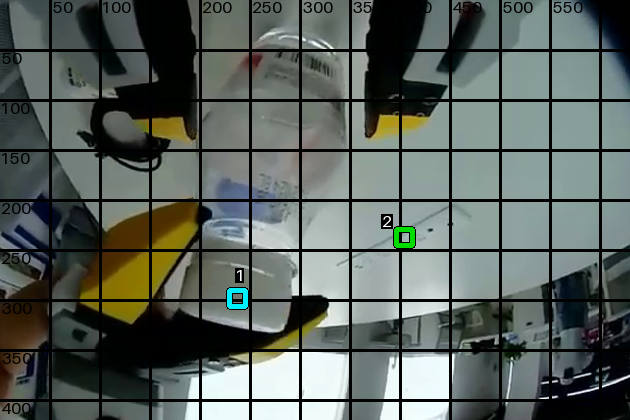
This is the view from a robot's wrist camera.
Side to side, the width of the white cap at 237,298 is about 2 centimeters.
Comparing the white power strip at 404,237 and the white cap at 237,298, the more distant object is the white power strip.
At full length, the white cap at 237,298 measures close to 3 centimeters.
